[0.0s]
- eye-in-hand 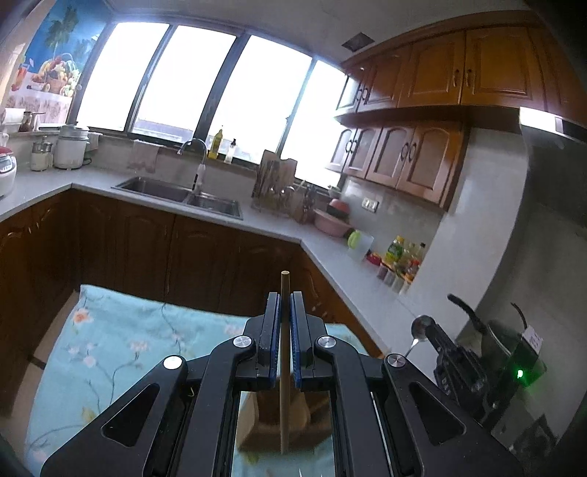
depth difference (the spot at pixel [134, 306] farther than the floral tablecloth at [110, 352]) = 0.14m
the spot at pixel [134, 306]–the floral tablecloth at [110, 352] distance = 0.16m
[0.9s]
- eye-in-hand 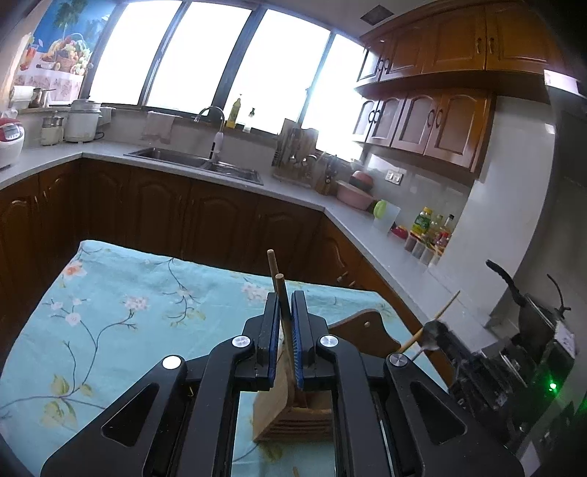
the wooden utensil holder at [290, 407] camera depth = 0.14m
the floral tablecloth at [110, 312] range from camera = 0.27m
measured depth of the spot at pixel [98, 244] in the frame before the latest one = 1.00m
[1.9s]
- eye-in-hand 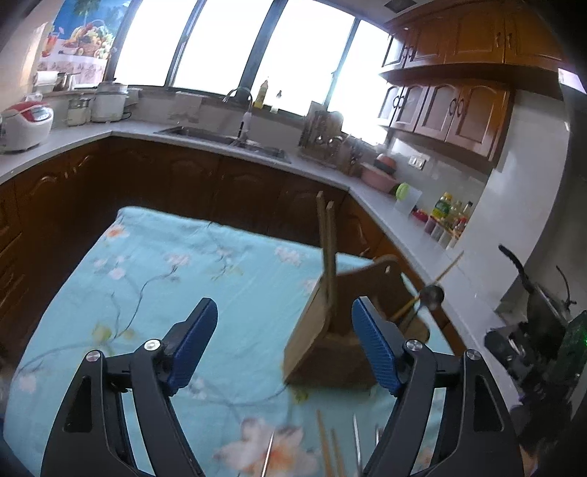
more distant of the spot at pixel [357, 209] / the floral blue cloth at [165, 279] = The spot at pixel [357, 209]
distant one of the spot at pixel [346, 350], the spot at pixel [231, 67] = The spot at pixel [231, 67]
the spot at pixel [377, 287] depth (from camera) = 0.25m
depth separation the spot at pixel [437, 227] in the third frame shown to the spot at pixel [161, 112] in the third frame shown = 0.43m
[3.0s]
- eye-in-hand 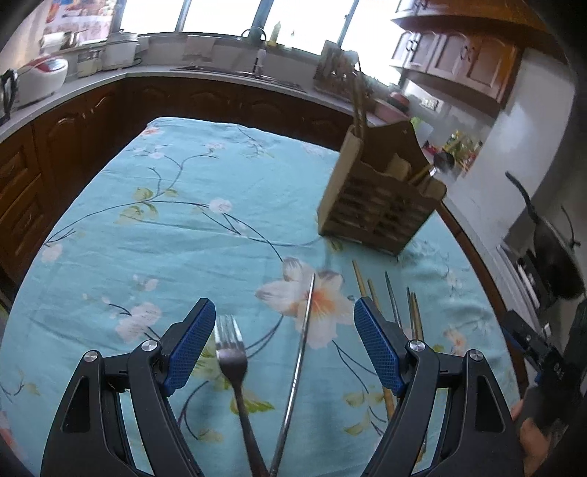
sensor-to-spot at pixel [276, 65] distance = 1.30m
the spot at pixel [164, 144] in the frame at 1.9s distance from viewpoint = 1.01m
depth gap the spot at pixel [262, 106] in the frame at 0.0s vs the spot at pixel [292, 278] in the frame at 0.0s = 0.33m
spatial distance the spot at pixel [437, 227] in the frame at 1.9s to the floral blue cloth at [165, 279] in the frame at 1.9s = 1.12m
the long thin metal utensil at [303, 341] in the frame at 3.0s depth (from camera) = 0.20m
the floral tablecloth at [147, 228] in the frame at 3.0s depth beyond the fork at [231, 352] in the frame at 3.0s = 0.06m
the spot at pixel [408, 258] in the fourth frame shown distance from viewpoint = 0.34m
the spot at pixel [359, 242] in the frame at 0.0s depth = 1.28m
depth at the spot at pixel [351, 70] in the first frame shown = 1.43m
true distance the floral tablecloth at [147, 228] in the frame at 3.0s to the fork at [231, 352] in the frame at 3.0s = 0.17m
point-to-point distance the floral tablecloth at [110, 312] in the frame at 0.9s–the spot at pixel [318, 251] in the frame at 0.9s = 1.02m
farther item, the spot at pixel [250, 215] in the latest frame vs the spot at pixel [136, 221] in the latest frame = The spot at pixel [250, 215] in the latest frame
